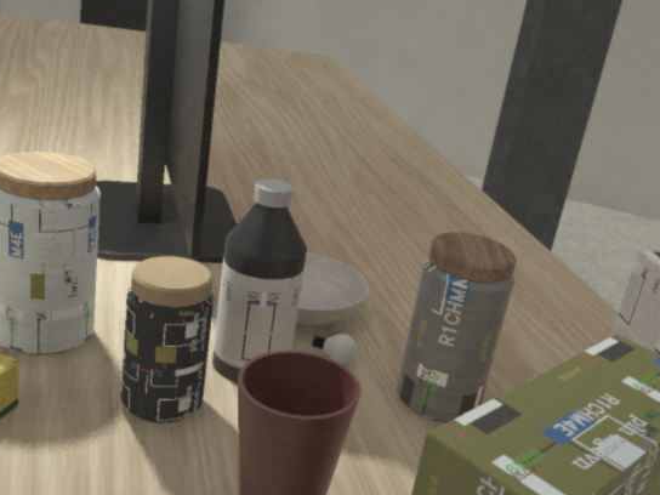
shallower of the jar at (455, 325) and the cup at (288, 444) - the cup
nearer of the surface at (158, 353) and the bulb at (336, 347) - the surface at (158, 353)
the surface at (221, 246) distance to camera - 923 millimetres
the bulb at (336, 347) to the jar at (455, 325) straight line - 134 millimetres
lens-to-surface at (60, 307) distance - 675 millimetres
the cup at (288, 444) to the surface at (490, 334) straight line - 230 millimetres
depth at the surface at (465, 380) - 661 millimetres
the surface at (425, 380) z distance from camera - 668 millimetres
